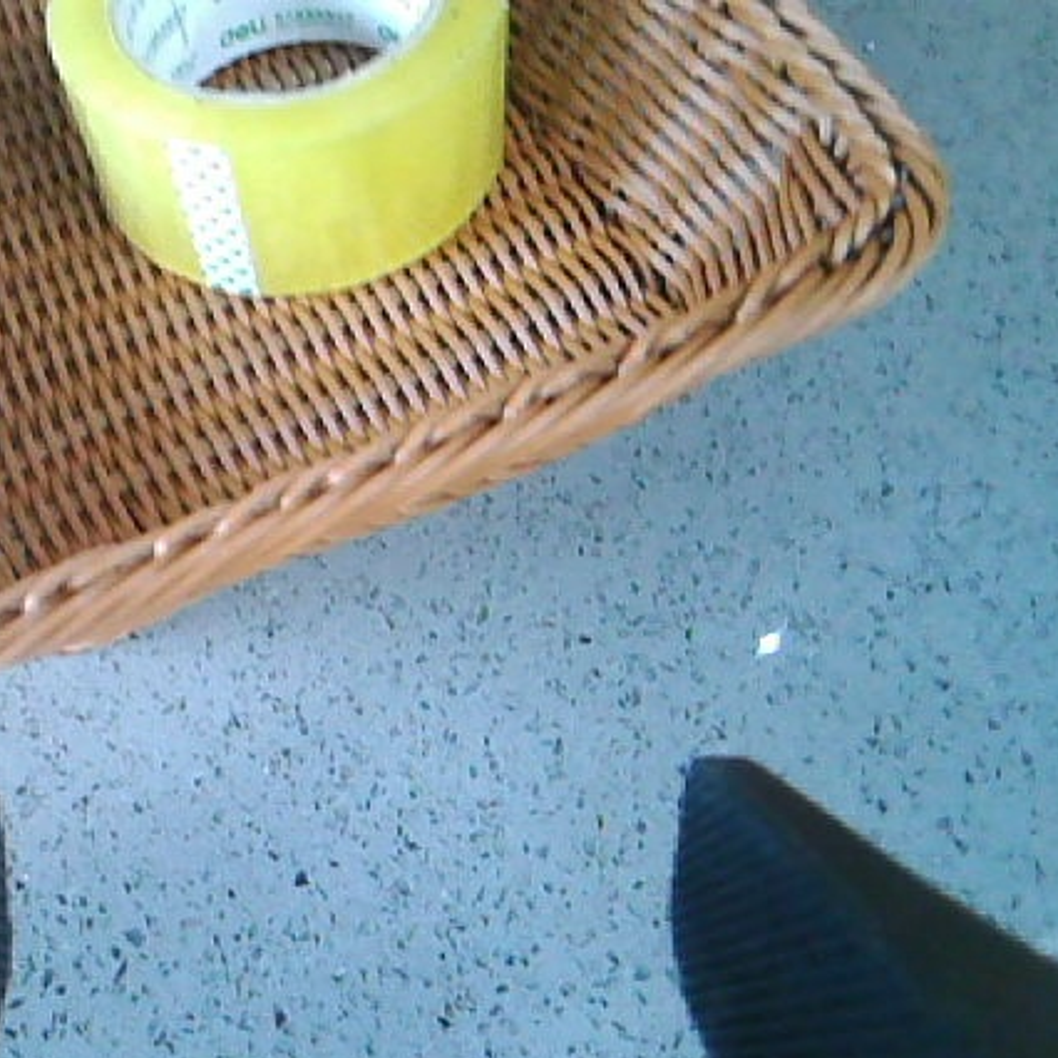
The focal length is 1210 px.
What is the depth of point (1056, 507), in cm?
27.3
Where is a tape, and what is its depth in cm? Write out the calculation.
Position in the image: (316, 187)
Endpoints: (88, 147), (500, 147)
Apparent span = 500 − 88 = 412 px
Physical span ≈ 10.0 cm
Depth = focal length × physical span / apparent span = 1210 × 10.0 / 412 = 29.4 cm
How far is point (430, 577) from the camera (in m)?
0.28
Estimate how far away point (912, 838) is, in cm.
24.4
